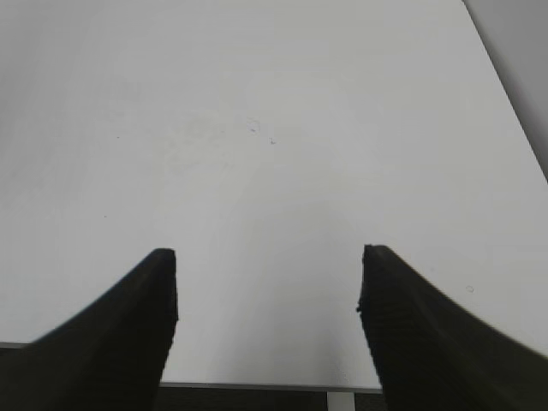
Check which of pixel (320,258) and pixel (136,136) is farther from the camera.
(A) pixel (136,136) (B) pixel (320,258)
A

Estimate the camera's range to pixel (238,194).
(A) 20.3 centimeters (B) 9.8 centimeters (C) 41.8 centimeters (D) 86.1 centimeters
C

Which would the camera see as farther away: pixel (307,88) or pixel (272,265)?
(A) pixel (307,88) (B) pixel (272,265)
A

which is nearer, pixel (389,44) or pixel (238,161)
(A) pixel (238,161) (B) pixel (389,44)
A

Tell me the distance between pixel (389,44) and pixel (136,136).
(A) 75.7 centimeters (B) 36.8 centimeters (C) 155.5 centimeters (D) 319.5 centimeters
B

